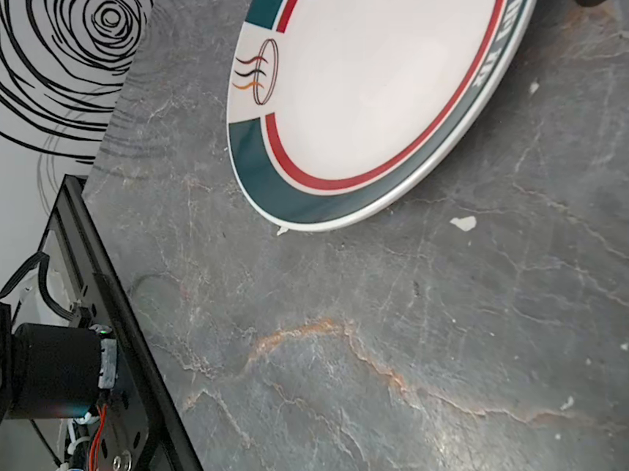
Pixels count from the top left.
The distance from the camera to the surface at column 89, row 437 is 14.9 in.
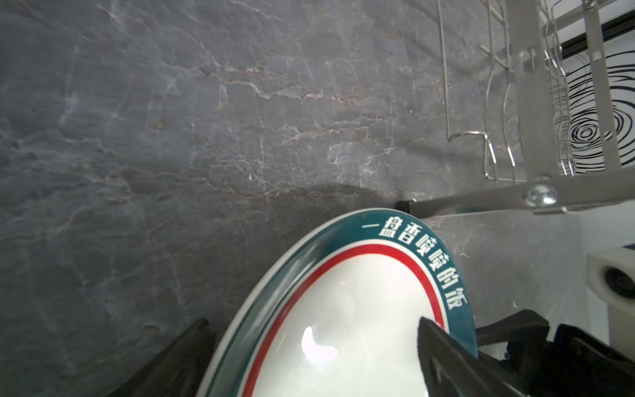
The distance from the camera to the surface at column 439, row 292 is 6.4 in.
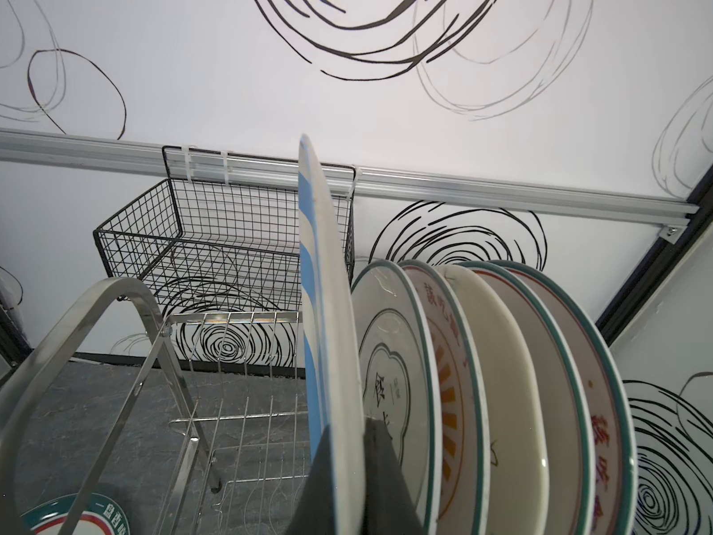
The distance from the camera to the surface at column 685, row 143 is 16.7 in.
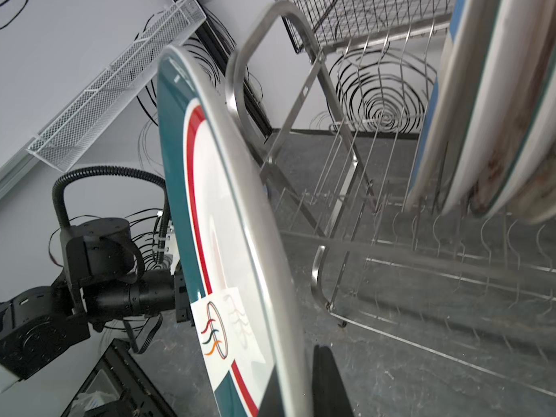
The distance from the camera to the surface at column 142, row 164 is 28.7 in.
